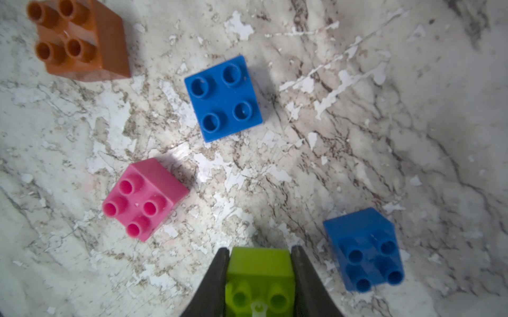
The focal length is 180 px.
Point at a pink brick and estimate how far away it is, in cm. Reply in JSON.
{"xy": [145, 194], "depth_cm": 9.8}
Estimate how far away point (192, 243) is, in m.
0.123
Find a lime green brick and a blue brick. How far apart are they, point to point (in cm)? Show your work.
Lime green brick: pixel (260, 276), depth ≈ 7.8 cm
Blue brick: pixel (219, 88), depth ≈ 8.7 cm
Gap in the image plane ≈ 8.2 cm
Depth gap = 8.7 − 7.8 = 0.9 cm
Distance = √(gap in the image plane² + depth gap²) = √(8.2² + 0.9²) = 8.2 cm
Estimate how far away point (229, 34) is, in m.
0.101
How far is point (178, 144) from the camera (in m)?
0.113
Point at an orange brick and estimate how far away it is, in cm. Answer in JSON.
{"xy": [80, 46], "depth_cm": 8.8}
